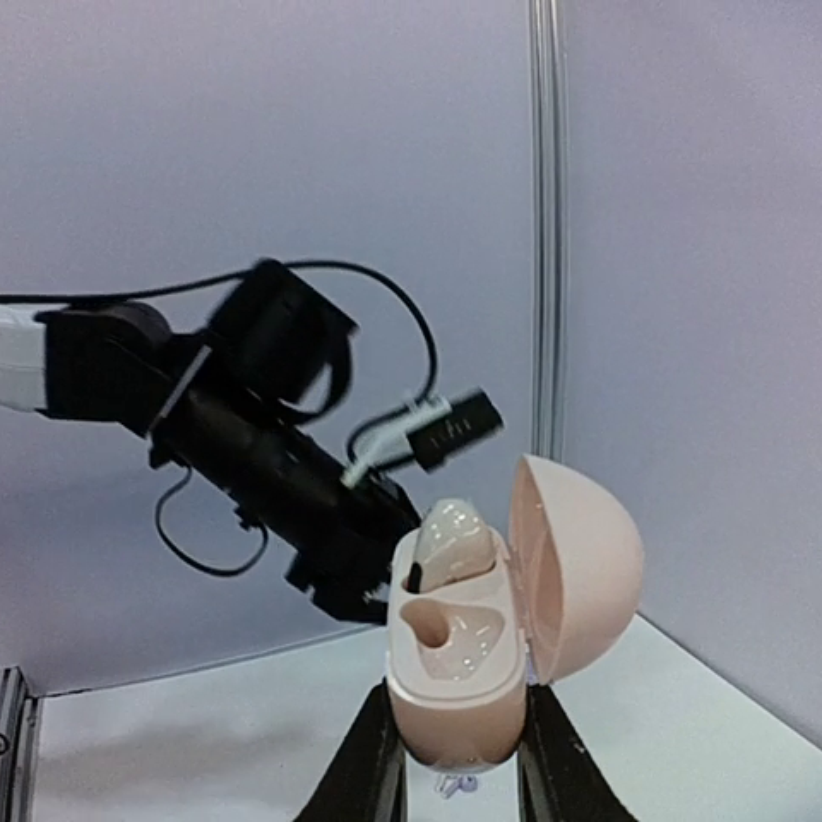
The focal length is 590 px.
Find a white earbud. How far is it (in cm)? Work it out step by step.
Location: (456, 548)
Edge pixels: (415, 552), (488, 528)
Span in pixels = √((488 − 415)² + (552 − 528)²) = 77 px
Physical span ≈ 1.2 cm
Distance = focal length × physical span / span in pixels = 590 × 1.2 / 77 = 9.2 cm
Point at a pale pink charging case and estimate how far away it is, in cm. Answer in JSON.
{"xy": [559, 598], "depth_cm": 7.0}
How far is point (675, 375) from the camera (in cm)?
57.0
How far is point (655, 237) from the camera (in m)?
0.561
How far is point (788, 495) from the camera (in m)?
0.461
